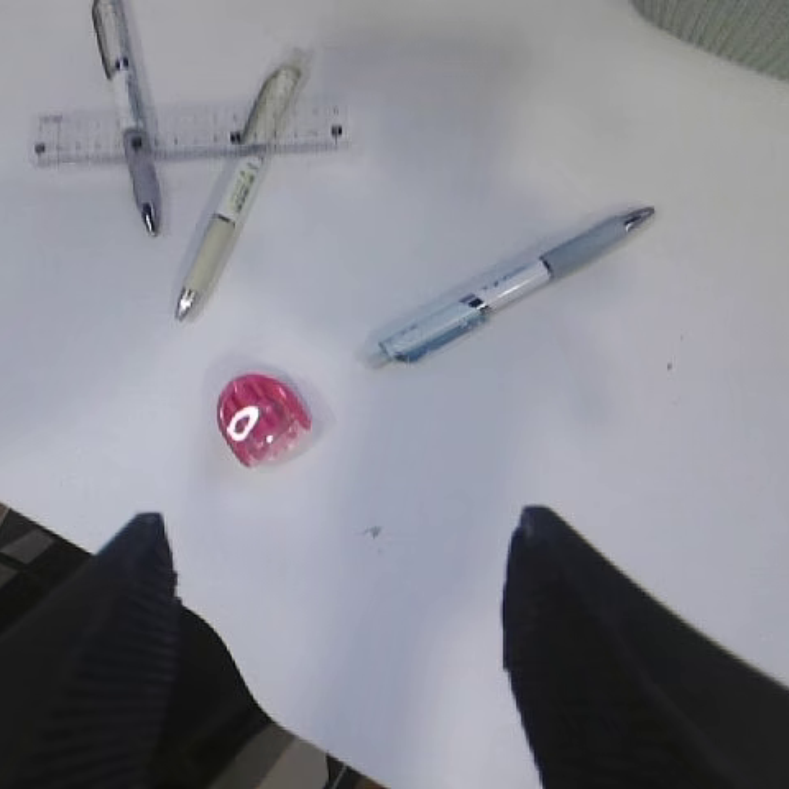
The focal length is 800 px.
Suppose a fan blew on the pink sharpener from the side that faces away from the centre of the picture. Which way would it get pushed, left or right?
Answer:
right
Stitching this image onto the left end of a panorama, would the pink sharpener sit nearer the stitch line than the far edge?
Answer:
no
